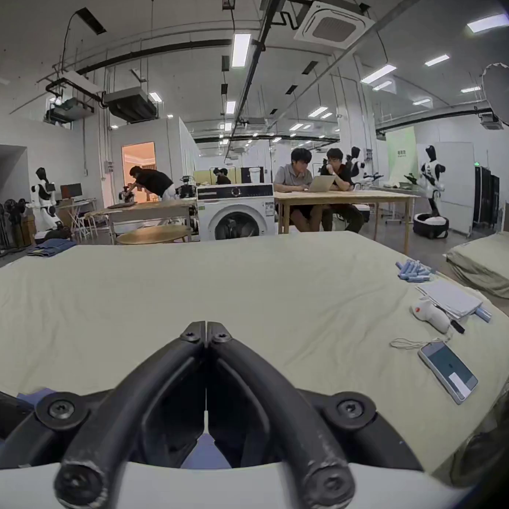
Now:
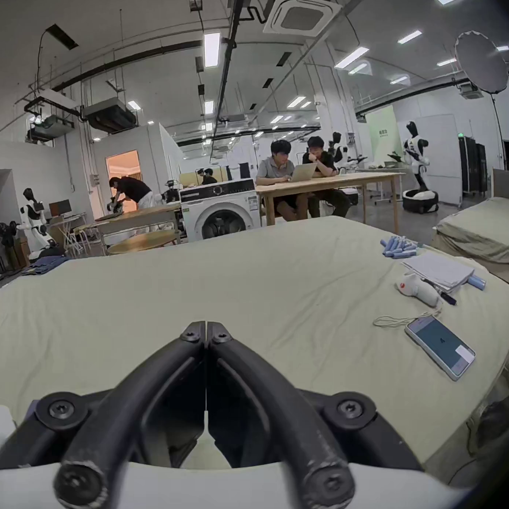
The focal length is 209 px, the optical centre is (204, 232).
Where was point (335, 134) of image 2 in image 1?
[354, 148]
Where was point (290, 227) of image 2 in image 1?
[306, 237]
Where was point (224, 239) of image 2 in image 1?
[238, 242]
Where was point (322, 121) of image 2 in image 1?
[341, 134]
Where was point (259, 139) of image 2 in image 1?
[276, 145]
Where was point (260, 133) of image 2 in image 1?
[278, 139]
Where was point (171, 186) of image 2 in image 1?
[186, 181]
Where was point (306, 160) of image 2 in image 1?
[324, 172]
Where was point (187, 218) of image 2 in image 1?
[201, 216]
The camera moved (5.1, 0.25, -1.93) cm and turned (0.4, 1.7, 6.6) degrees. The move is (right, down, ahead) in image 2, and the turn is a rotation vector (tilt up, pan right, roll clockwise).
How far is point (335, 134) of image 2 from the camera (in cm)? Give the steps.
Same point in image 1: (354, 148)
Lens distortion: too large to triangulate
Depth by eye ≈ 342.4 cm
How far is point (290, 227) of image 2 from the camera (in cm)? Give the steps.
Same point in image 1: (306, 237)
Lens distortion: too large to triangulate
Depth by eye ≈ 106.2 cm
